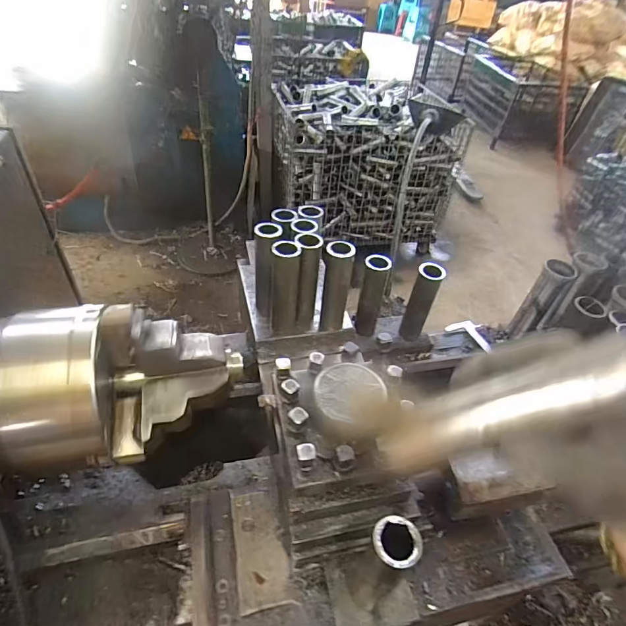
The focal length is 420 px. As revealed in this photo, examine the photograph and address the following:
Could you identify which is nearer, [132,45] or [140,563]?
[140,563]

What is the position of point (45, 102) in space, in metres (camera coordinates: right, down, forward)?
(-1.317, -1.035, 2.041)

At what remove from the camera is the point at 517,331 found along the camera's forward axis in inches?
34.13

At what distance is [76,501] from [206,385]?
0.342 metres

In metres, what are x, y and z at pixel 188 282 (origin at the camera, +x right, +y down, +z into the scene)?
(-0.658, -0.162, 2.189)

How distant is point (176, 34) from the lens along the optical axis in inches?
64.92

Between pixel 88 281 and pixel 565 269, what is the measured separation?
83.61 inches

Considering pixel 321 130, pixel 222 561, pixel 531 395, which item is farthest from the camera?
pixel 321 130

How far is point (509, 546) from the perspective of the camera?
1.866 ft

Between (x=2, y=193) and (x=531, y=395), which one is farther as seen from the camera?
(x=2, y=193)

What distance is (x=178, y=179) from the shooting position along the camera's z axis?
91.78 inches

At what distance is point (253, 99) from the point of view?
2.059 meters

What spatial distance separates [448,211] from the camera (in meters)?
2.407

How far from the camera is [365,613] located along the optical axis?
1.578 ft

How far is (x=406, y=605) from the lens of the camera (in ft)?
1.595

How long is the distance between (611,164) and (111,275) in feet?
9.138

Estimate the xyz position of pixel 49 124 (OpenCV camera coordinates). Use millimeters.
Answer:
(-1325, -948, 2085)

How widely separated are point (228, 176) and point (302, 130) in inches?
20.03

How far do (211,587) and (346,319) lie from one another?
1.491ft

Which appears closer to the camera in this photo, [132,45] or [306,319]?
[306,319]

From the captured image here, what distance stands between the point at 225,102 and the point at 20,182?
1410 millimetres

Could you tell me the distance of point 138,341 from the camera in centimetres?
50.7

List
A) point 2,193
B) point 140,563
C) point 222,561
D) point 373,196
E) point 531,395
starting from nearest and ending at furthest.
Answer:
point 531,395 → point 222,561 → point 140,563 → point 2,193 → point 373,196
